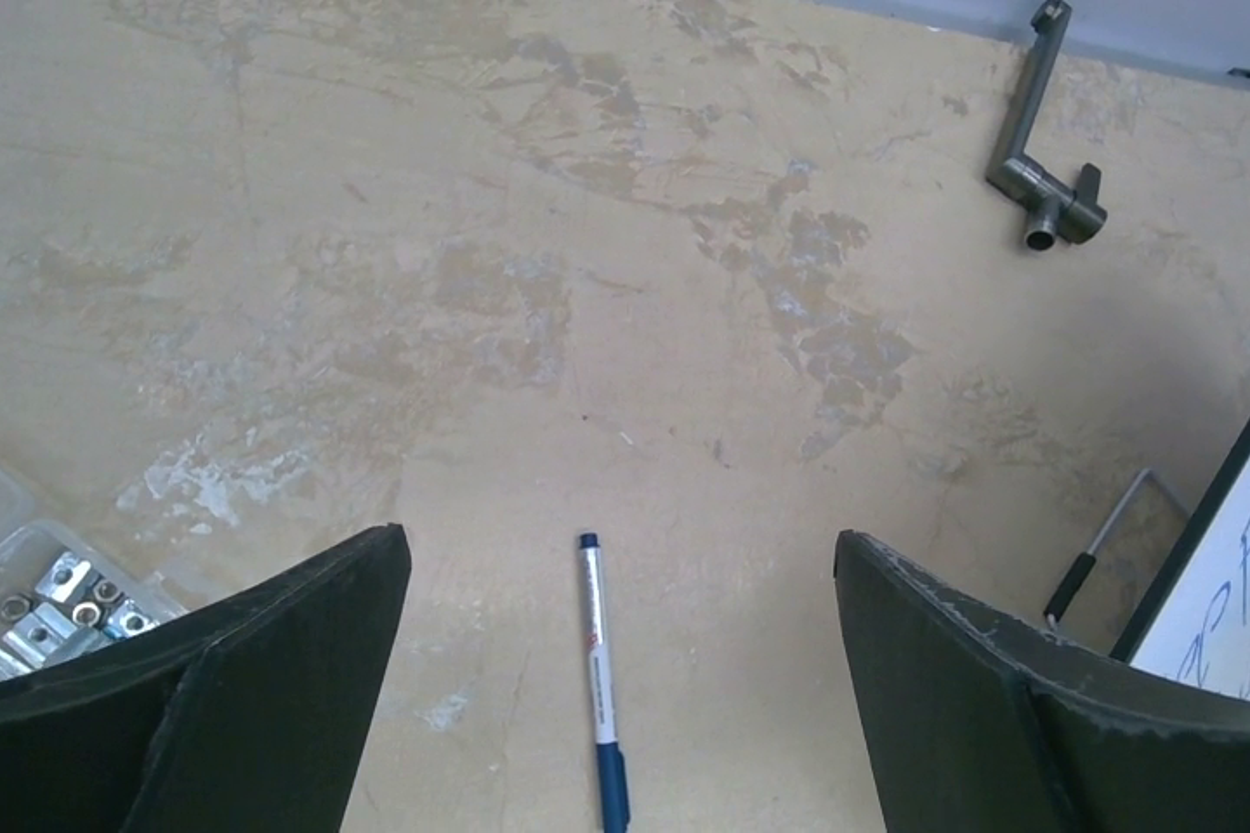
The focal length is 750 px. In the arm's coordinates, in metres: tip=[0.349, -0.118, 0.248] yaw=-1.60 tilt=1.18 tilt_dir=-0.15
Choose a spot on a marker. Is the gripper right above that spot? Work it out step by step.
Marker: at (606, 747)
Going straight down, the gripper lands at: (496, 618)
Error right in the image ≈ 0.056 m
Error up in the image ≈ -0.059 m
Image right, in the arm's axes = (cos(yaw), sin(yaw)) = (cos(-1.60), sin(-1.60)) = (-0.029, -1.000)
Image up, in the arm's axes = (-sin(yaw), cos(yaw)) = (1.000, -0.029)
Move = error right × image right + error up × image up = 0.056 × (-0.029, -1.000) + (-0.059) × (1.000, -0.029) = (-0.061, -0.054) m
New position = tip + move = (0.349, -0.118) + (-0.061, -0.054) = (0.288, -0.172) m
Length of the move = √((-0.061)² + (-0.054)²) = 0.081 m
Lined up (within 0.02 m)? 0.081 ≥ 0.02, so no
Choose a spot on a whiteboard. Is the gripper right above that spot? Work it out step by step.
Whiteboard: at (1236, 608)
Going straight down, the gripper lands at: (496, 618)
Error right in the image ≈ 0.311 m
Error up in the image ≈ 0.002 m
Image right, in the arm's axes = (cos(yaw), sin(yaw)) = (cos(-1.60), sin(-1.60)) = (-0.029, -1.000)
Image up, in the arm's axes = (-sin(yaw), cos(yaw)) = (1.000, -0.029)
Move = error right × image right + error up × image up = 0.311 × (-0.029, -1.000) + 0.002 × (1.000, -0.029) = (-0.007, -0.311) m
New position = tip + move = (0.349, -0.118) + (-0.007, -0.311) = (0.342, -0.429) m
Length of the move = √((-0.007)² + (-0.311)²) = 0.311 m
Lined up (within 0.02 m)? 0.311 ≥ 0.02, so no
